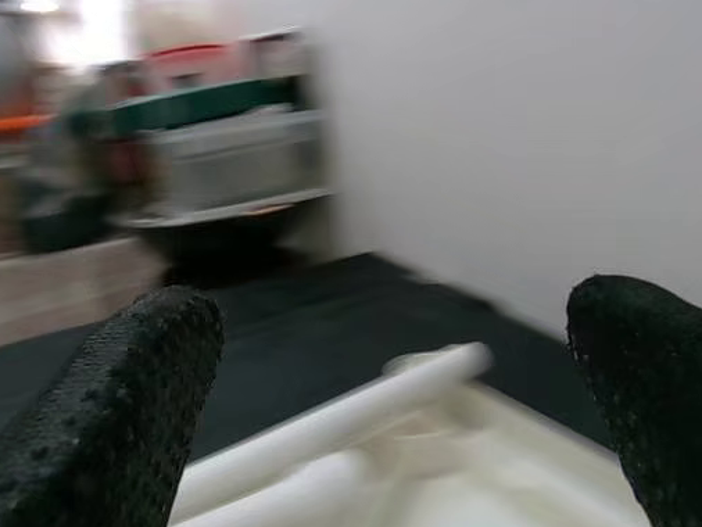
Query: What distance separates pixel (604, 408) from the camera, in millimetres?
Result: 89 mm
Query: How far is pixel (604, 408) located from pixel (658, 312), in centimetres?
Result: 1.9 cm
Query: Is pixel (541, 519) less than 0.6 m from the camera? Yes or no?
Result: Yes
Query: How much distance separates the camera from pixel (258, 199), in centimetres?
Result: 96.3 cm
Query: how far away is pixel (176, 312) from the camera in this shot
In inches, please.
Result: 3.3 in
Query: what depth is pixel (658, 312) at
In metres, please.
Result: 0.080 m
